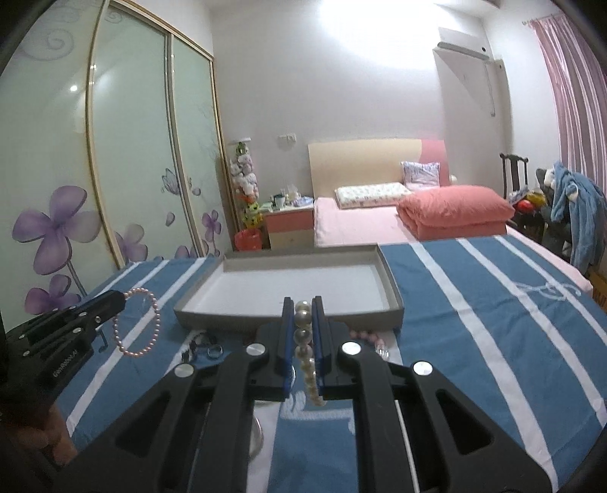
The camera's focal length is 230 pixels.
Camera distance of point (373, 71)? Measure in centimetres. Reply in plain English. In camera coordinates, point (373, 71) has a depth of 179.4 centimetres.
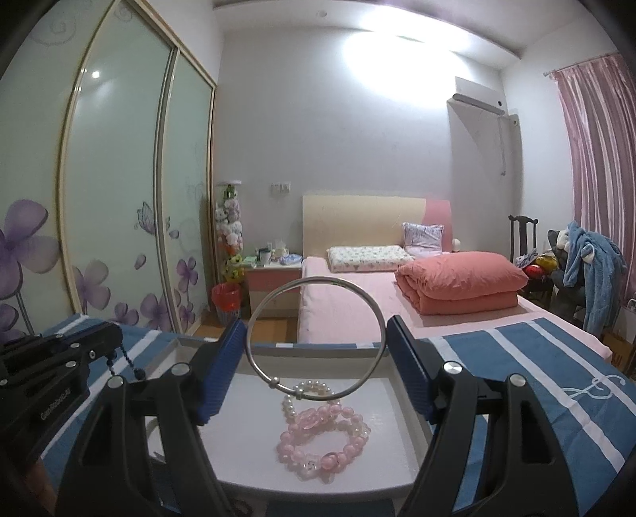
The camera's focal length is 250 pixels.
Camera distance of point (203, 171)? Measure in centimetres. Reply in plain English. In camera coordinates, point (203, 171) has a depth of 192.8 centimetres.
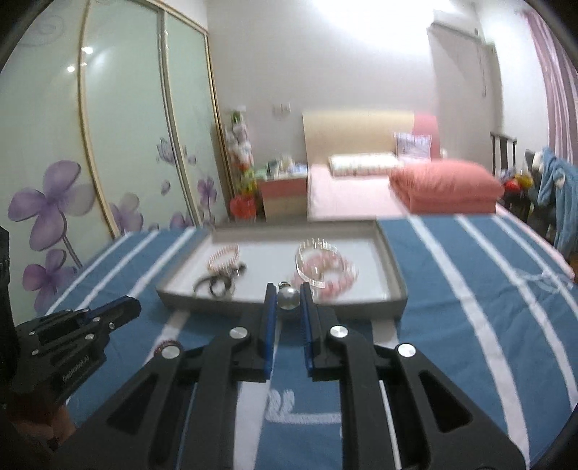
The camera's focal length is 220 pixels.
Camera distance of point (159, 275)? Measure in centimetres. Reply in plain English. In camera coordinates, point (159, 275) has a depth of 35.5 centimetres.
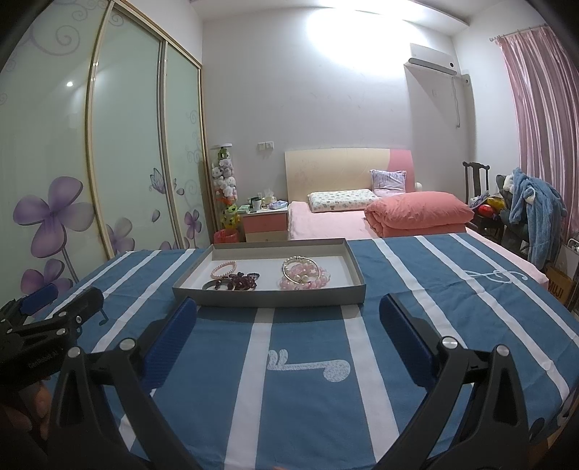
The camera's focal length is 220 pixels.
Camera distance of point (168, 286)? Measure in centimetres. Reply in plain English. In camera coordinates, point (168, 286) has a depth of 41.3 centimetres.
